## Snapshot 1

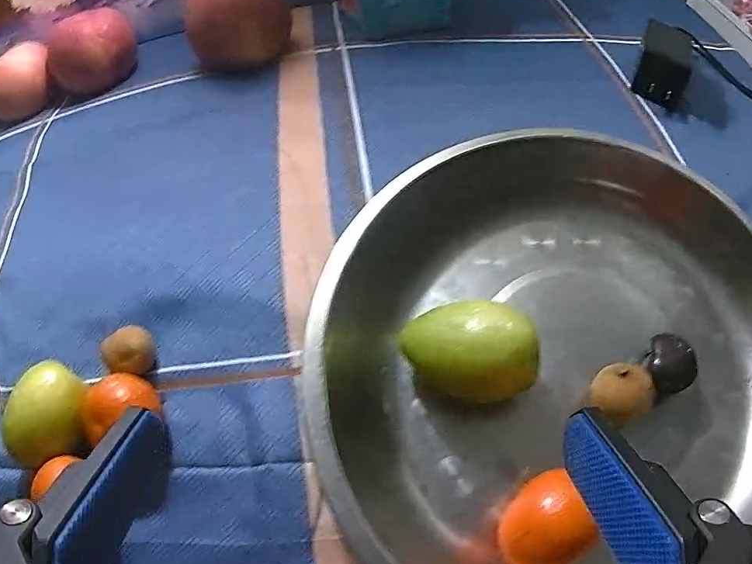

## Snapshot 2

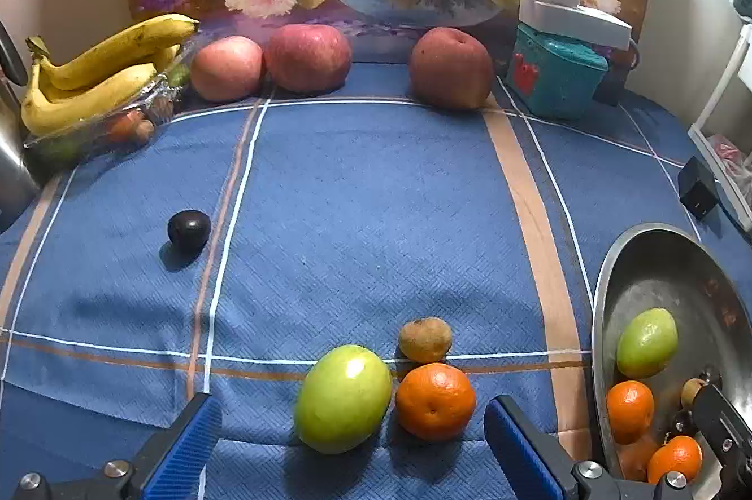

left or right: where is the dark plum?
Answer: left
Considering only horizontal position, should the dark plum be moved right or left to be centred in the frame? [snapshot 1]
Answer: left
